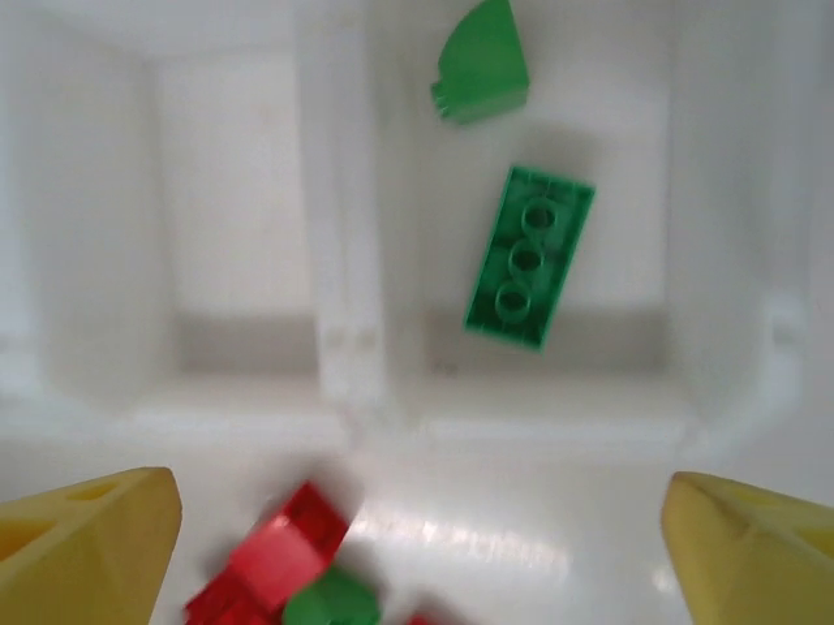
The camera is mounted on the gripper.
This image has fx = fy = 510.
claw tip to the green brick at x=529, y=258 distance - 12 cm
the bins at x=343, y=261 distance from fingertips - 7 cm
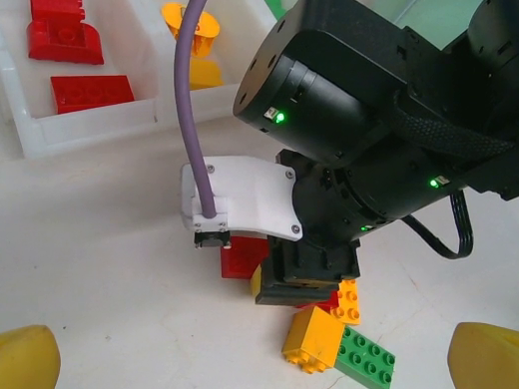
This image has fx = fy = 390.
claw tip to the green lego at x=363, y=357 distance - 27 cm
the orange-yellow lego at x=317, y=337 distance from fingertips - 23 cm
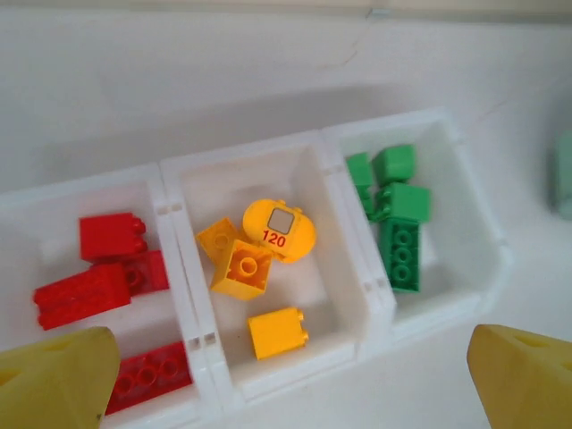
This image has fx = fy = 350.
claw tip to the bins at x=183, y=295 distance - 14 cm
